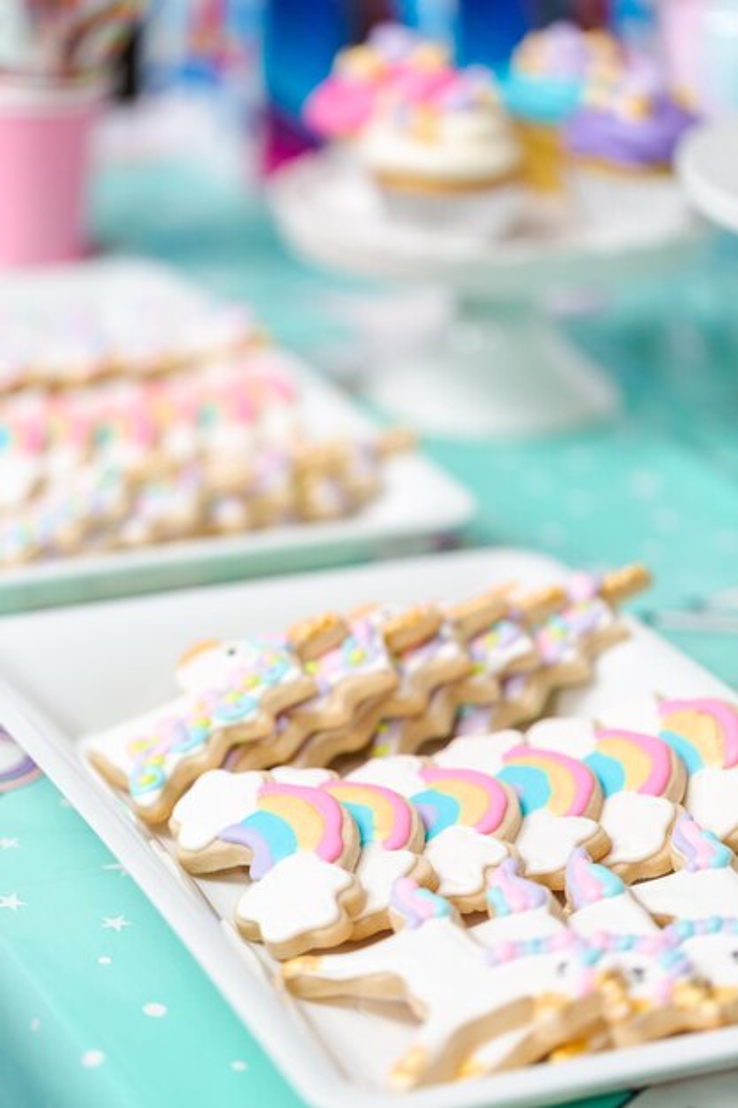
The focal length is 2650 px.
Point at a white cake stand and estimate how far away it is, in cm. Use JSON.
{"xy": [487, 292], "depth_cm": 145.5}
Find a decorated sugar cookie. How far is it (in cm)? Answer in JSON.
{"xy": [443, 984], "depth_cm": 92.0}
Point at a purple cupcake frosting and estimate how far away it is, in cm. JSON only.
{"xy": [630, 124], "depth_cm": 150.0}
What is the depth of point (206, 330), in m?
1.480
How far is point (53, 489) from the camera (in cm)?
128.1
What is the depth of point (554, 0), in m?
1.917
